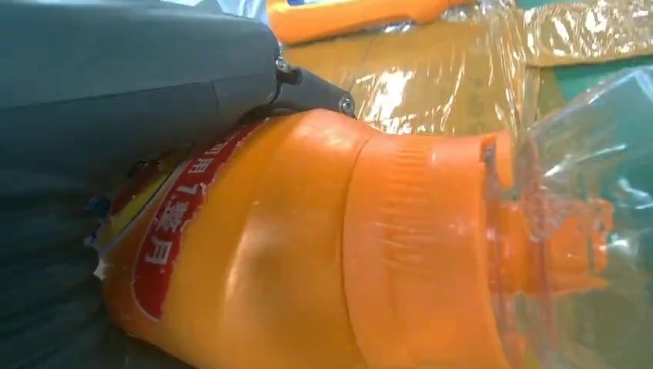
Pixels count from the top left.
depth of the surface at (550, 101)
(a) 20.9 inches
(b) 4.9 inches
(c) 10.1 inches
(c)
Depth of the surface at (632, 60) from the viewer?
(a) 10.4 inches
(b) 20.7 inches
(a)
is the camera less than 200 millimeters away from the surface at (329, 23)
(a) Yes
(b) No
(b)
